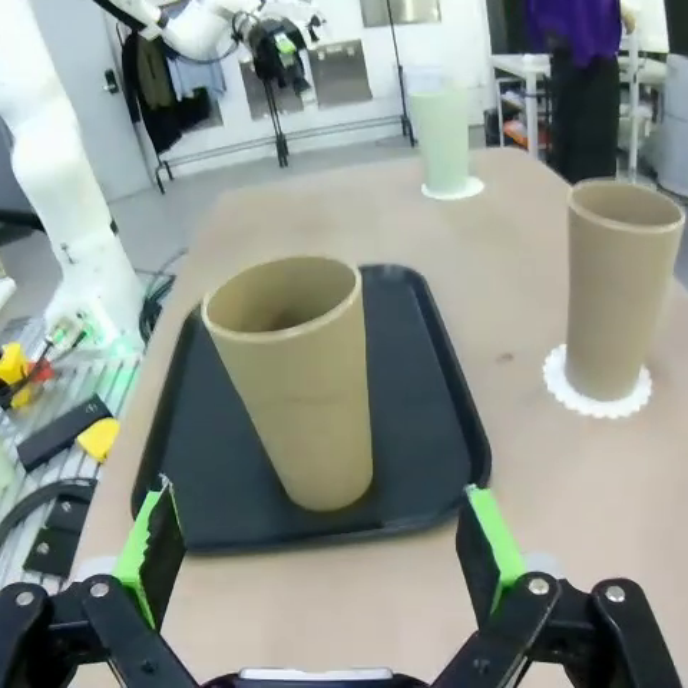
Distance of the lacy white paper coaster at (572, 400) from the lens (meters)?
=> That's 0.380 m.
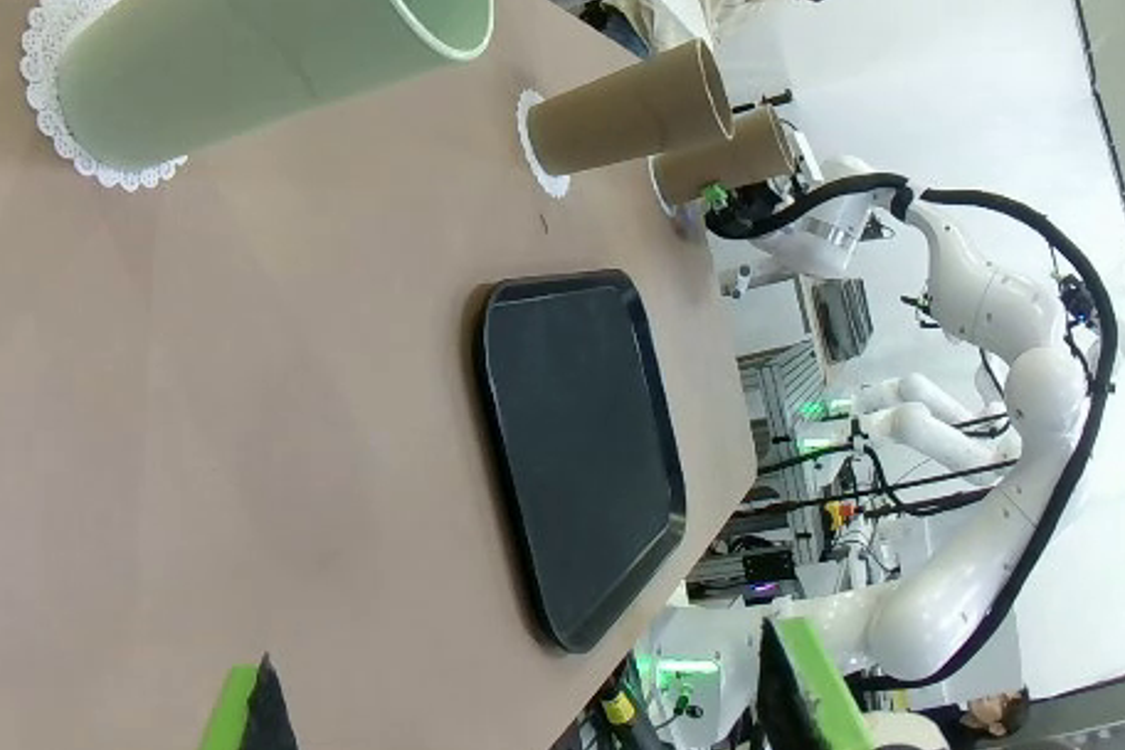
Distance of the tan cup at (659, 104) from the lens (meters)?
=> That's 0.700 m.
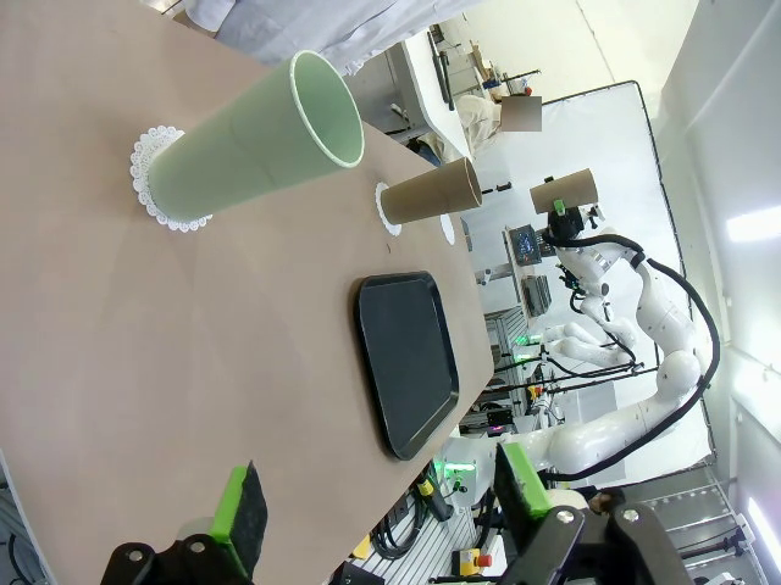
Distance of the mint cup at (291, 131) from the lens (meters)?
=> That's 0.243 m.
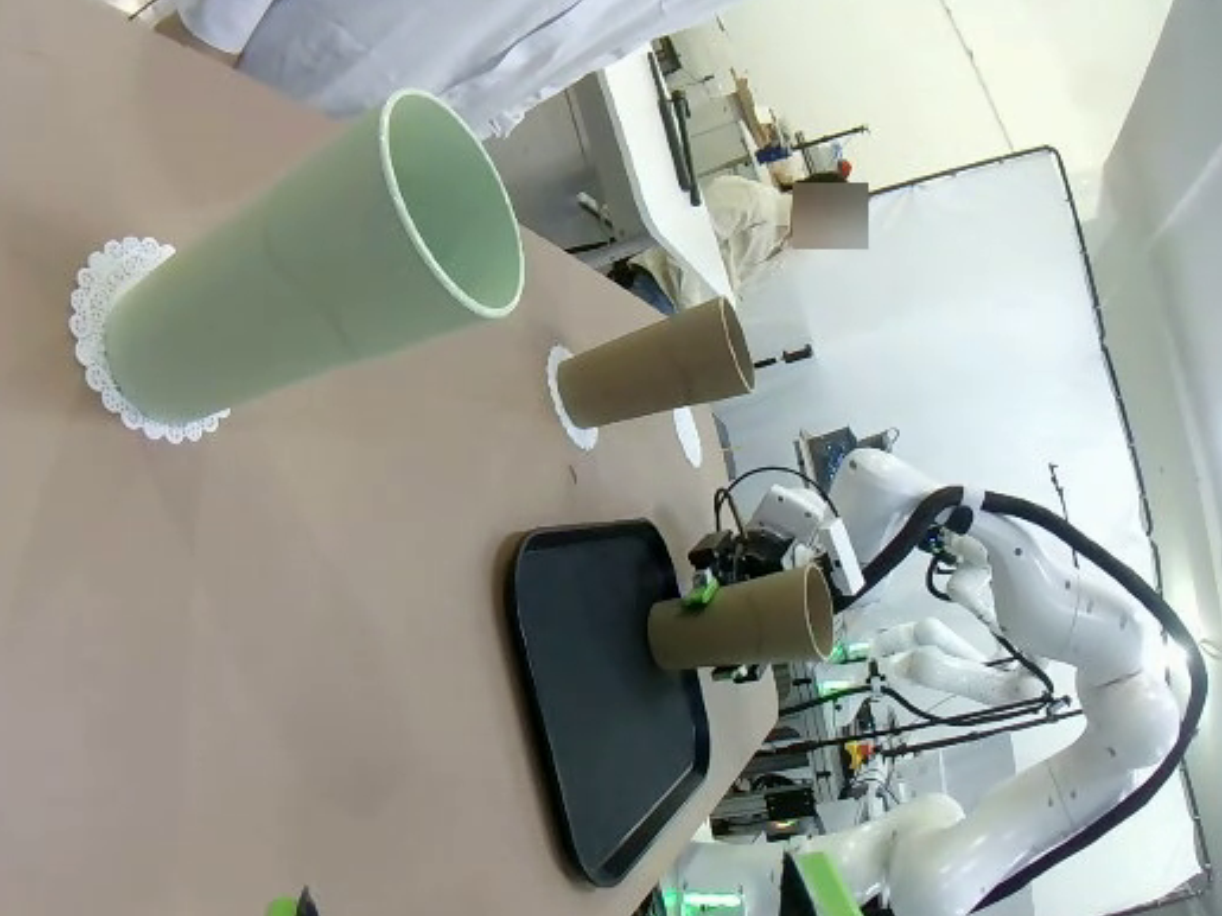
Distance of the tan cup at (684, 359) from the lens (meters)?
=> That's 0.701 m.
